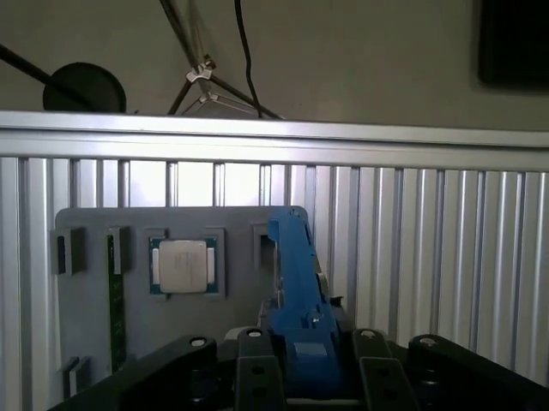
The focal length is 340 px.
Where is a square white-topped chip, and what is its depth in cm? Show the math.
Position in the image: (182, 257)
Edge pixels: (183, 240), (183, 293)
Size in pixels = 293 - 240 = 53 px
True size ≈ 4.3 cm
Depth = focal length · true size / size in pixels = 340 · 4.3 / 53 = 27.6 cm
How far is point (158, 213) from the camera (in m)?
0.278
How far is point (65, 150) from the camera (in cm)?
27.8
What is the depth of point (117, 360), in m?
0.265
